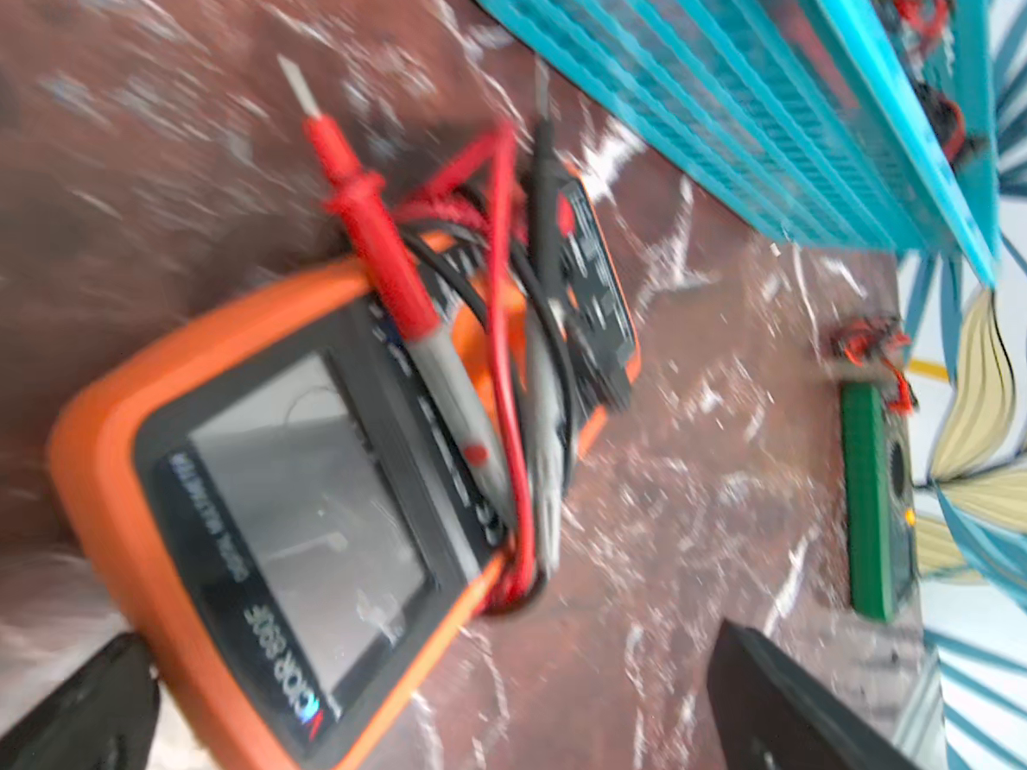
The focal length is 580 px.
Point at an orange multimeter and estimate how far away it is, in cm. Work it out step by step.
Position in the image: (290, 527)
Edges: (179, 331), (395, 716)
Apparent size = √((395 - 179)² + (716 - 331)²) = 441 px
Physical size ≈ 8.0 cm
Distance from the camera = focal length × physical size / apparent size = 580 × 8.0 / 441 = 10.5 cm
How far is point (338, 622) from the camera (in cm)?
10.8
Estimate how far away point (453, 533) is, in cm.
13.0
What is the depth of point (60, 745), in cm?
7.2
